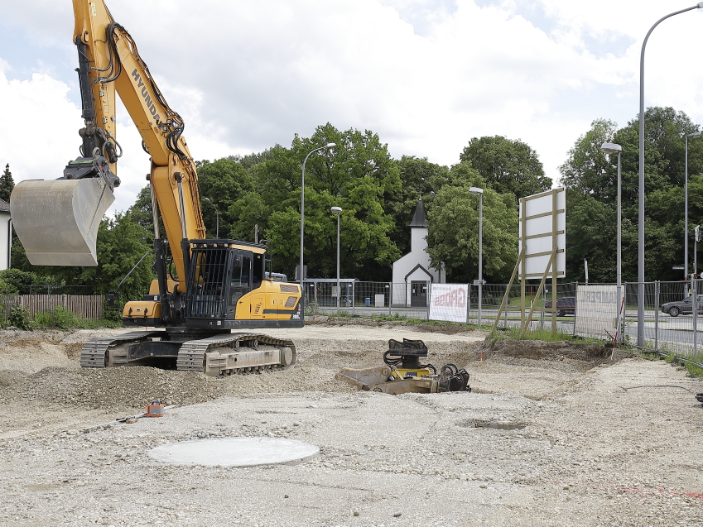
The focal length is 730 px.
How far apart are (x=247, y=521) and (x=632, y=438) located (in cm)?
526

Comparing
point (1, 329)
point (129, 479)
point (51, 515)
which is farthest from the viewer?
point (1, 329)

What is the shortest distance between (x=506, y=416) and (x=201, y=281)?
7920mm

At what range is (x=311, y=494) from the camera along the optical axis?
6301 millimetres

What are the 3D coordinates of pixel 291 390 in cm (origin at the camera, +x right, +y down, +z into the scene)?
(-122, 259, 1483)

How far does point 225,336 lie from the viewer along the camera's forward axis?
53.3 ft

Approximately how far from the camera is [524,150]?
69.8 meters

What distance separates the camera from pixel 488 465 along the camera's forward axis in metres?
7.39

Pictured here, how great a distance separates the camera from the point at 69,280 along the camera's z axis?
36.4 meters

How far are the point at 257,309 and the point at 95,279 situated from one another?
21.3m

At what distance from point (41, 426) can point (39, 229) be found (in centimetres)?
287

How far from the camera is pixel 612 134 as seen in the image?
71.7m

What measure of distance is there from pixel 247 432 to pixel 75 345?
17.1m

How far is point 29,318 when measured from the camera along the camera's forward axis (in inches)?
1152

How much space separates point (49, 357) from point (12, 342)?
4103 mm

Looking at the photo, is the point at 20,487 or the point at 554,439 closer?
the point at 20,487

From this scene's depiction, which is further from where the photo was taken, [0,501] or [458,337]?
[458,337]

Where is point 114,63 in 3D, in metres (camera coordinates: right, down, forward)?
(-4.33, -3.67, 13.69)

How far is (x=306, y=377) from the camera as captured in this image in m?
17.1

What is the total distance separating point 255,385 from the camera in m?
15.0

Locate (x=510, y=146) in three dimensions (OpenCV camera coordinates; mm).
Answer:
(15296, -11303, 69484)

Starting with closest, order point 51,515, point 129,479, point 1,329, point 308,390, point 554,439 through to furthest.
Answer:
point 51,515 → point 129,479 → point 554,439 → point 308,390 → point 1,329
